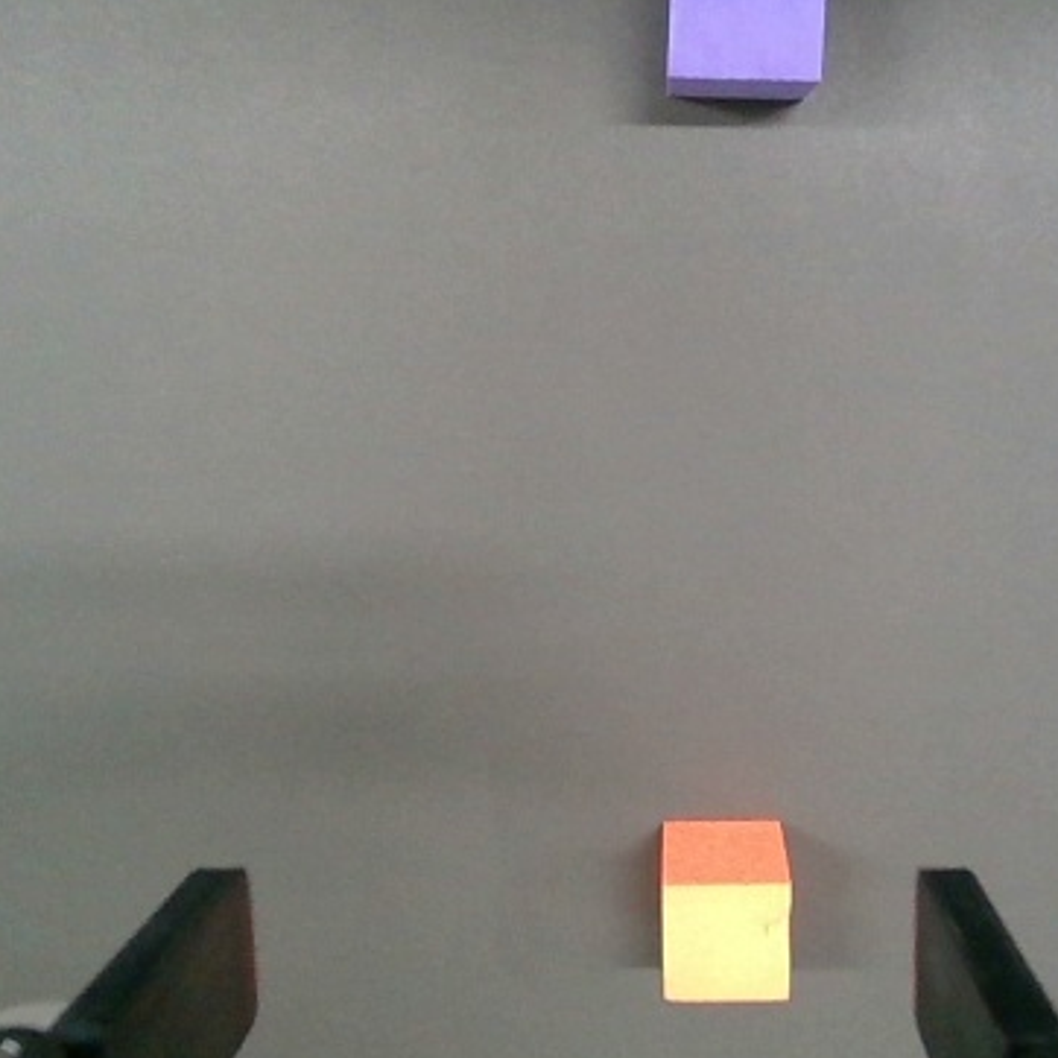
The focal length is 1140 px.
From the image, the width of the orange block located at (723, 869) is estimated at 6.0 centimetres.
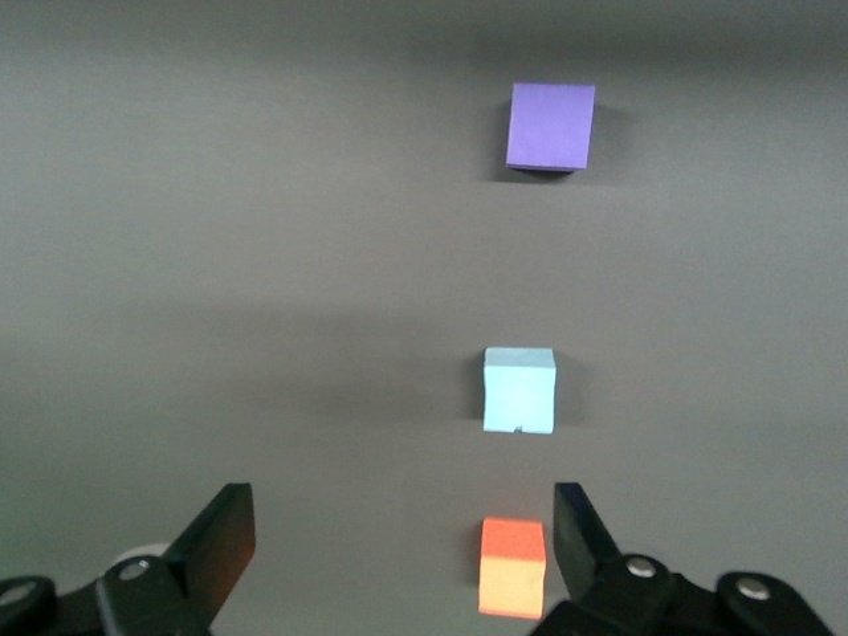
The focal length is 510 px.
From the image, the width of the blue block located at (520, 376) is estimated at 5.9 centimetres.
